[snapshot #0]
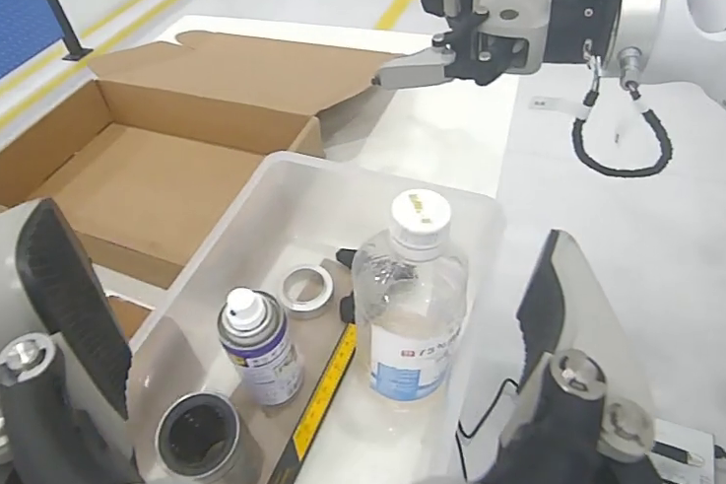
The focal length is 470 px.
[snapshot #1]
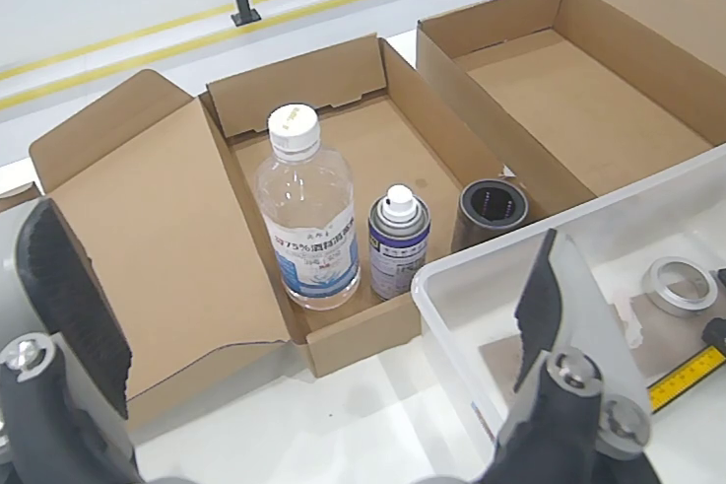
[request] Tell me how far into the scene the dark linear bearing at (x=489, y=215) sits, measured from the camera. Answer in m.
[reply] around 0.380 meters
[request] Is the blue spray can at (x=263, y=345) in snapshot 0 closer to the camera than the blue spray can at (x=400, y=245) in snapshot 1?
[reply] yes
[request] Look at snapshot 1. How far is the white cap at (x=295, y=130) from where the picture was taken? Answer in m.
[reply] around 0.274 meters
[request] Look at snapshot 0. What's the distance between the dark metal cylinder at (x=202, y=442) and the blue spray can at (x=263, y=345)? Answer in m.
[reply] around 0.069 meters
